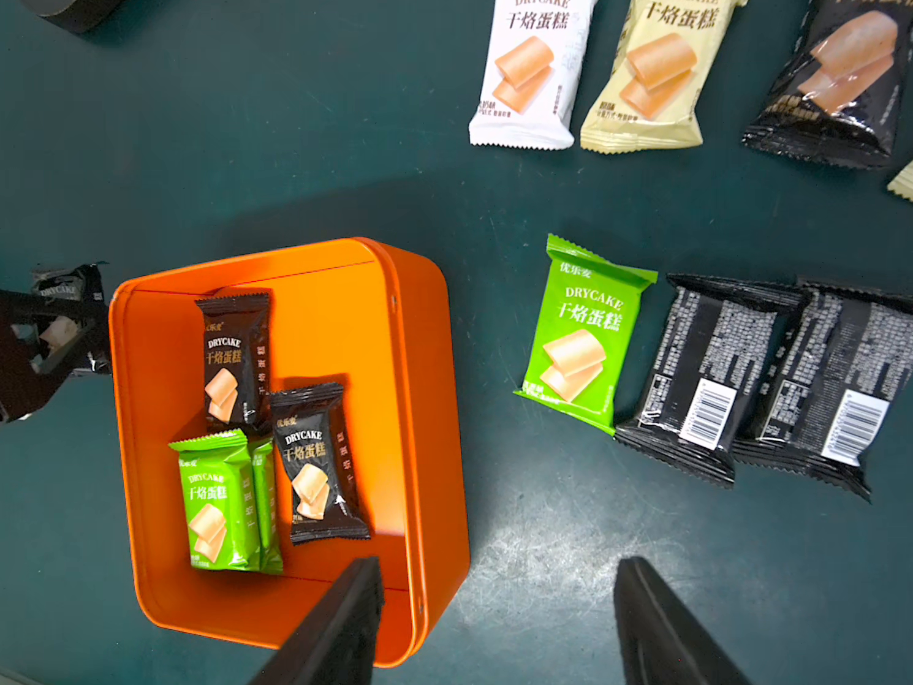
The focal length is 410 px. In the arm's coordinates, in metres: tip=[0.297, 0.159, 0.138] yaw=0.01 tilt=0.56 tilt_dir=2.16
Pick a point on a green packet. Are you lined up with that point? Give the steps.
Green packet: pixel (587, 318)
Where the gripper would land: (560, 459)
Gap right in the picture ≈ 0.015 m
Gap up in the picture ≈ 0.067 m
Picture right, in the arm's axes = (cos(yaw), sin(yaw)) = (cos(0.01), sin(0.01)) = (1.000, 0.010)
Picture up, in the arm's axes = (-sin(yaw), cos(yaw)) = (-0.010, 1.000)
Move = gap right × picture right + gap up × picture up = 0.015 × (1.000, 0.010) + 0.067 × (-0.010, 1.000) = (0.014, 0.067) m
Goal = tip + move = (0.297, 0.159) + (0.014, 0.067) = (0.311, 0.226) m
Distance to move = √(0.014² + 0.067²) = 0.068 m
Lined up (within 0.02 m)? 0.068 ≥ 0.02, so no
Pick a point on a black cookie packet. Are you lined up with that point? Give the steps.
Black cookie packet: pixel (849, 354)
Where the gripper would land: (560, 459)
Gap right in the picture ≈ 0.115 m
Gap up in the picture ≈ 0.053 m
Picture right, in the arm's axes = (cos(yaw), sin(yaw)) = (cos(0.01), sin(0.01)) = (1.000, 0.010)
Picture up, in the arm's axes = (-sin(yaw), cos(yaw)) = (-0.010, 1.000)
Move = gap right × picture right + gap up × picture up = 0.115 × (1.000, 0.010) + 0.053 × (-0.010, 1.000) = (0.114, 0.054) m
Goal = tip + move = (0.297, 0.159) + (0.114, 0.054) = (0.411, 0.213) m
Distance to move = √(0.114² + 0.054²) = 0.126 m
Lined up (within 0.02 m)? 0.126 ≥ 0.02, so no
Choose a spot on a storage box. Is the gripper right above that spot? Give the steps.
Storage box: pixel (359, 295)
Where the gripper would land: (560, 459)
Gap right in the picture ≈ -0.123 m
Gap up in the picture ≈ 0.084 m
Picture right, in the arm's axes = (cos(yaw), sin(yaw)) = (cos(0.01), sin(0.01)) = (1.000, 0.010)
Picture up, in the arm's axes = (-sin(yaw), cos(yaw)) = (-0.010, 1.000)
Move = gap right × picture right + gap up × picture up = -0.123 × (1.000, 0.010) + 0.084 × (-0.010, 1.000) = (-0.124, 0.083) m
Goal = tip + move = (0.297, 0.159) + (-0.124, 0.083) = (0.173, 0.242) m
Distance to move = √((-0.124)² + 0.083²) = 0.149 m
Lined up (within 0.02 m)? 0.149 ≥ 0.02, so no
